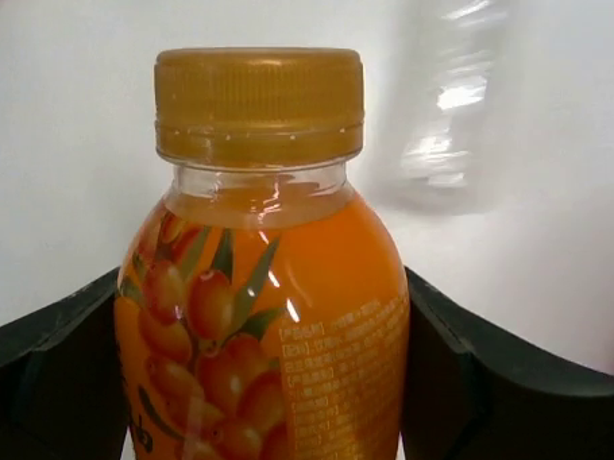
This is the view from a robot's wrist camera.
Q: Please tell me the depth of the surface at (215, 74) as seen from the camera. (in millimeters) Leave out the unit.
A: 90
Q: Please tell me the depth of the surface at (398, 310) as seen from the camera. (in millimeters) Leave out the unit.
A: 102
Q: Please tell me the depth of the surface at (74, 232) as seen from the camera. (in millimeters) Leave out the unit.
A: 337
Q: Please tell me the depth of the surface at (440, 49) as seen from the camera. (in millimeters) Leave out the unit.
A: 350
